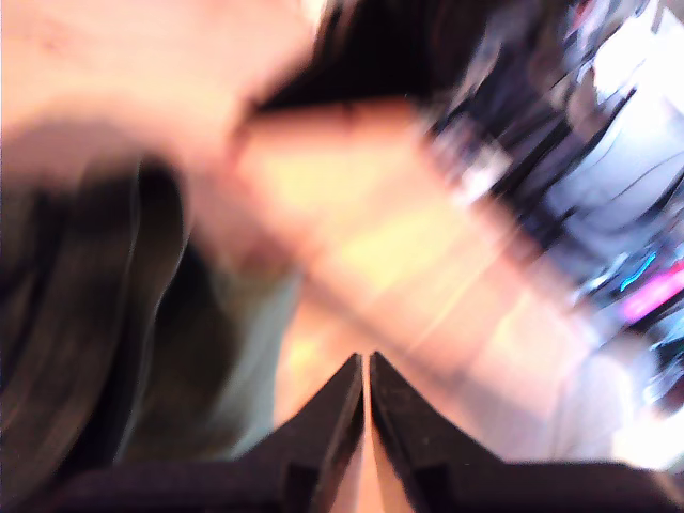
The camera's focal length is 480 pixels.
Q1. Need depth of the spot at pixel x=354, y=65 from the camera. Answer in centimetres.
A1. 20.0cm

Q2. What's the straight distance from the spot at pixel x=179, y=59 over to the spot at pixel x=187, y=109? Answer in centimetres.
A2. 6.3cm

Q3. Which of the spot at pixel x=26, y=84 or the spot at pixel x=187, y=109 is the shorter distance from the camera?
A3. the spot at pixel x=26, y=84

